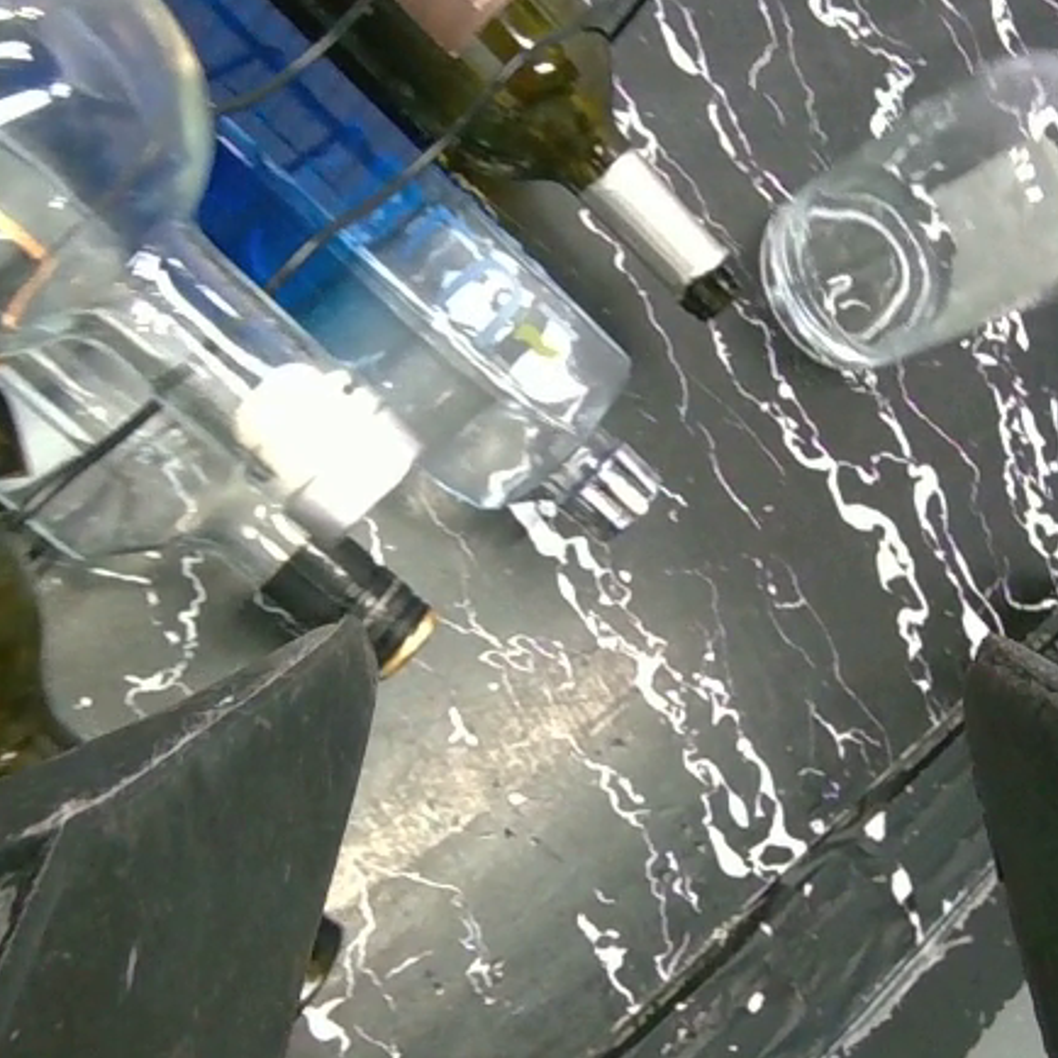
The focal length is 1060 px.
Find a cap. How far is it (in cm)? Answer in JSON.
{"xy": [332, 586], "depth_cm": 31.5}
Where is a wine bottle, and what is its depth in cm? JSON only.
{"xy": [483, 8], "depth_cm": 35.3}
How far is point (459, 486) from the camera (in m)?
0.369
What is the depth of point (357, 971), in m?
0.361
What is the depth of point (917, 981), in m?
0.478
